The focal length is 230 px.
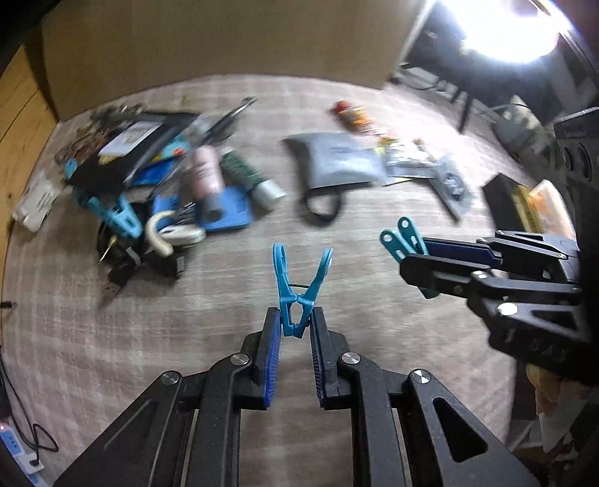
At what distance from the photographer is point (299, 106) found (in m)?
0.295

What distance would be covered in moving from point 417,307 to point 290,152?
241 millimetres

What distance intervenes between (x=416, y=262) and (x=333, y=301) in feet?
0.314

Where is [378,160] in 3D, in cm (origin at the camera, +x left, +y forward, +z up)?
(-10.9, 27.4, 12.4)

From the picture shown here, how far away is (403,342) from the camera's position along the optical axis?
22.0 centimetres

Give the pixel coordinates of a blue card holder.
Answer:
[227,208]

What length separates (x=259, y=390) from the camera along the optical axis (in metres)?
0.066

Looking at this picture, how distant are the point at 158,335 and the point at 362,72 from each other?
451mm

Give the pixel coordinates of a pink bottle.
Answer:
[206, 178]

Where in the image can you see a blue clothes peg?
(301, 284)

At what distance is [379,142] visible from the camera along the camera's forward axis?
0.297 metres

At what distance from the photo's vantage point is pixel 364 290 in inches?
9.08

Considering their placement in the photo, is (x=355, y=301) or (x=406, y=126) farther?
(x=406, y=126)

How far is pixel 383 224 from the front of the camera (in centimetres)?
25.9

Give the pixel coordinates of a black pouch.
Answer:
(123, 150)

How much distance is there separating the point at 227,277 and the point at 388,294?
0.552ft

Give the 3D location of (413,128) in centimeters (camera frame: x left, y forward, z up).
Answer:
(-20.5, 32.3, 22.0)

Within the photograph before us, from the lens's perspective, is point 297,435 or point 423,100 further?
point 423,100

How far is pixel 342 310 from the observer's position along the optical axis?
0.722ft

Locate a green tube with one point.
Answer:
(251, 180)

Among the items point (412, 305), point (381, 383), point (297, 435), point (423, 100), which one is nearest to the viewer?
point (381, 383)

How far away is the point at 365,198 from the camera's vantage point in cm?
26.7
